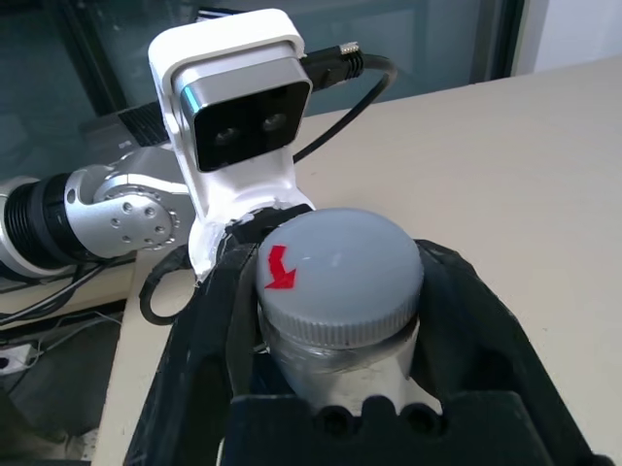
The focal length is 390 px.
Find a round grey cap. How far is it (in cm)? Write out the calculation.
Location: (340, 271)
Edge pixels: (257, 278), (422, 278)
Size in pixels = 422 - 257 = 165 px
Real size ≈ 4.7 cm
Distance from the camera = focal length · real size / size in pixels = 390 · 4.7 / 165 = 11.1 cm
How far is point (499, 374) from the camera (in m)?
0.078
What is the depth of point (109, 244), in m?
0.236
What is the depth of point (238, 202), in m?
0.177
